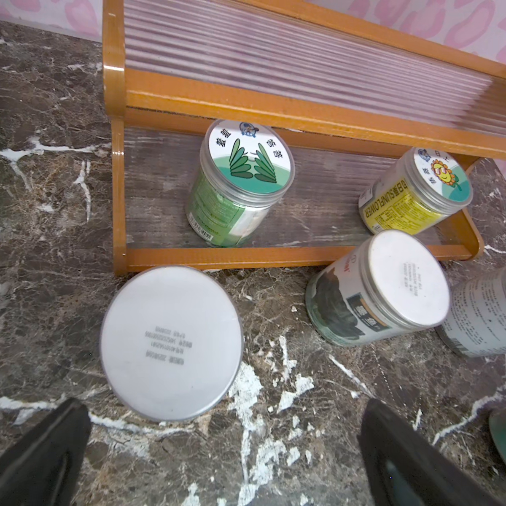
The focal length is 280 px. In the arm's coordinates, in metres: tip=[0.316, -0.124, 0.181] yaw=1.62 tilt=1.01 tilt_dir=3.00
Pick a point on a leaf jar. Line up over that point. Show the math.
Leaf jar: pixel (243, 175)
Spot straight below the gripper: (185, 416)
Error right in the picture ≈ 0.035 m
Error up in the picture ≈ 0.159 m
Picture right, in the arm's axes = (cos(yaw), sin(yaw)) = (cos(1.62), sin(1.62)) = (-0.049, 0.999)
Picture up, in the arm's axes = (-sin(yaw), cos(yaw)) = (-0.999, -0.049)
Move = error right × picture right + error up × picture up = 0.035 × (-0.049, 0.999) + 0.159 × (-0.999, -0.049) = (-0.161, 0.027) m
New position = tip + move = (0.316, -0.124) + (-0.161, 0.027) = (0.155, -0.097) m
Length of the move = √((-0.161)² + 0.027²) = 0.163 m
Lined up before the move (within 0.02 m)? 0.163 ≥ 0.02, so no
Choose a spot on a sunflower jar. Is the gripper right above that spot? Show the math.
Sunflower jar: pixel (418, 192)
Spot straight below the gripper: (185, 416)
Error right in the picture ≈ 0.243 m
Error up in the picture ≈ 0.200 m
Picture right, in the arm's axes = (cos(yaw), sin(yaw)) = (cos(1.62), sin(1.62)) = (-0.049, 0.999)
Picture up, in the arm's axes = (-sin(yaw), cos(yaw)) = (-0.999, -0.049)
Move = error right × picture right + error up × picture up = 0.243 × (-0.049, 0.999) + 0.200 × (-0.999, -0.049) = (-0.212, 0.233) m
New position = tip + move = (0.316, -0.124) + (-0.212, 0.233) = (0.104, 0.109) m
Length of the move = √((-0.212)² + 0.233²) = 0.315 m
Lined up (within 0.02 m)? 0.315 ≥ 0.02, so no
